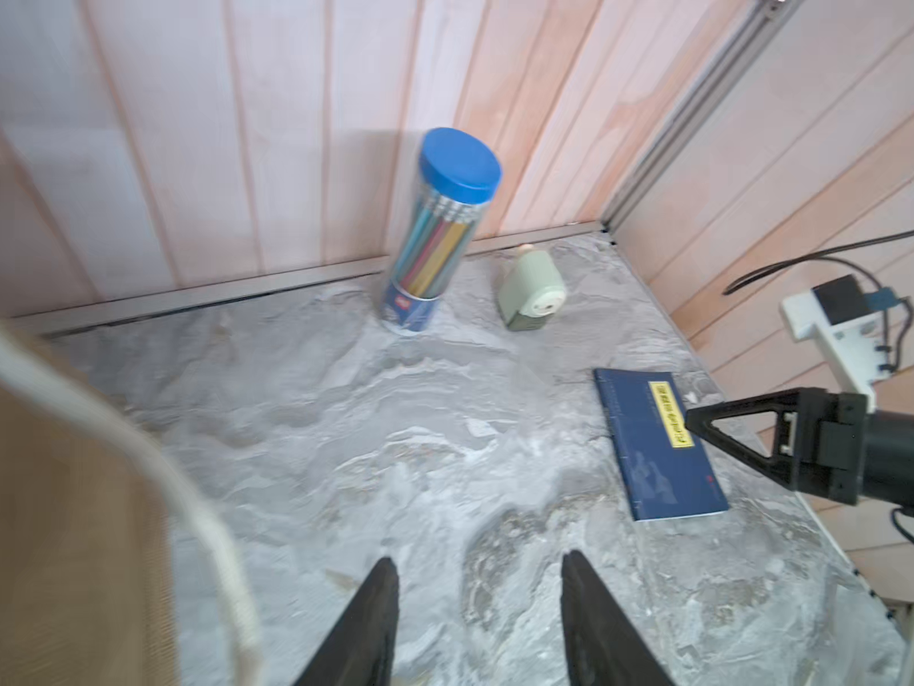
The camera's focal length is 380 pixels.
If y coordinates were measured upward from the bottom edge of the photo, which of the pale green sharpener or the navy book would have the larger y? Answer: the pale green sharpener
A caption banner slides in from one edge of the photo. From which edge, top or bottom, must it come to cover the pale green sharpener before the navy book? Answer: top
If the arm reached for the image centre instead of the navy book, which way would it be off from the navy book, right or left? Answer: left
